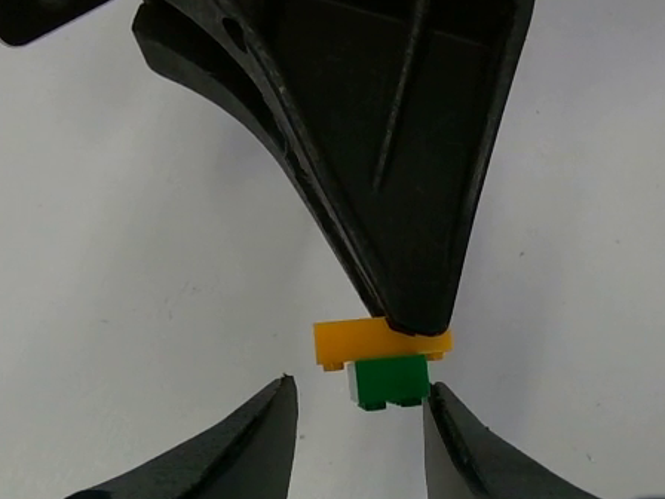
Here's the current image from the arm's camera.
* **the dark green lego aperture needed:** 10 mm
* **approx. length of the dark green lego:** 18 mm
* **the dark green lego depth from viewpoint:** 131 mm
